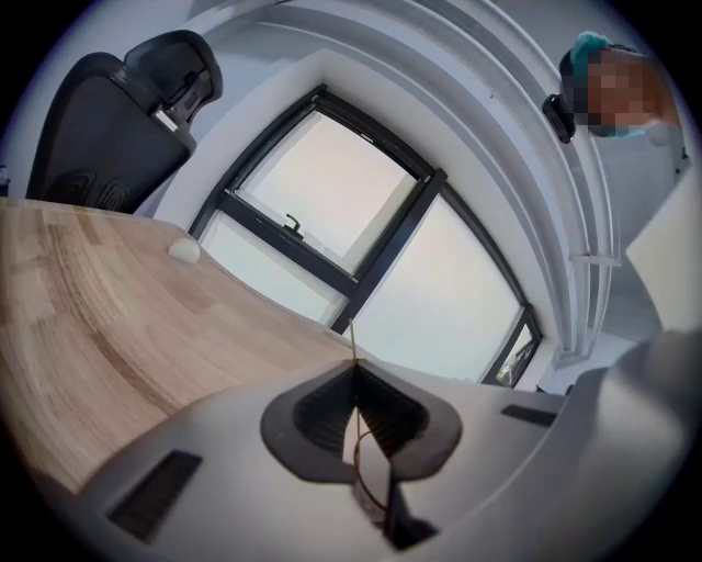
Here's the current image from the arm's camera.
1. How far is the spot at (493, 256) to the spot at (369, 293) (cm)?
105.7 cm.
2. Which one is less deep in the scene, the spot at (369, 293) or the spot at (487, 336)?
The spot at (369, 293).
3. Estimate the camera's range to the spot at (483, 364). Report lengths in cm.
123.0 cm.
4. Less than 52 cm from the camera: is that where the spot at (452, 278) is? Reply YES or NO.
NO.
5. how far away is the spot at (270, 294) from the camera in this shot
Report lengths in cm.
77.3 cm.
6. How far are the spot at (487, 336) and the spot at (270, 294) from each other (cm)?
170.6 cm.
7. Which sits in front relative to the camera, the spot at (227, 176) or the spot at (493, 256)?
The spot at (227, 176).
